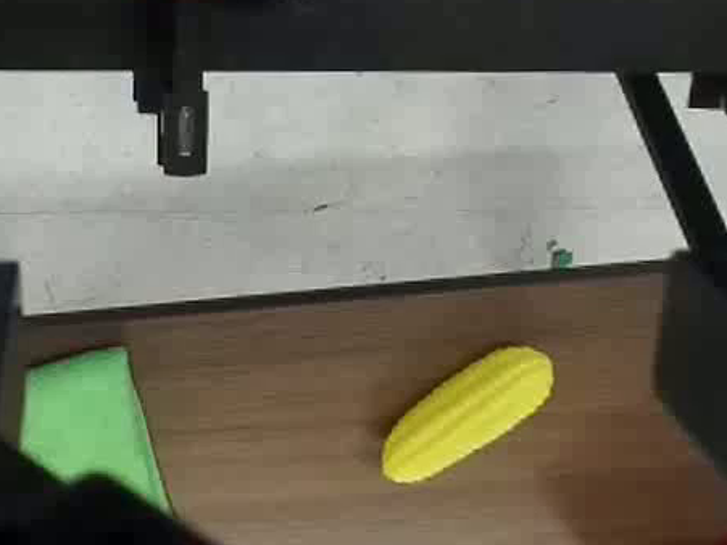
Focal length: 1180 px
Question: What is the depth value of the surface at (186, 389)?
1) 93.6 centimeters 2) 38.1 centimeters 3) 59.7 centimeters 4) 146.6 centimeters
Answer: 3)

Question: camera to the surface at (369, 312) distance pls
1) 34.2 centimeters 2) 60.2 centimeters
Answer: 2)

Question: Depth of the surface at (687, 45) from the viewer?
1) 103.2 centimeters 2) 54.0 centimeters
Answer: 2)

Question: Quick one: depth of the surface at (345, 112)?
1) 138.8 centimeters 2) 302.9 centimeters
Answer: 1)

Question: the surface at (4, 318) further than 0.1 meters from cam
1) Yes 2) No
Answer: 1)

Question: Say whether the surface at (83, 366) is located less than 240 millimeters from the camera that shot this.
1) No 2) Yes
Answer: 1)

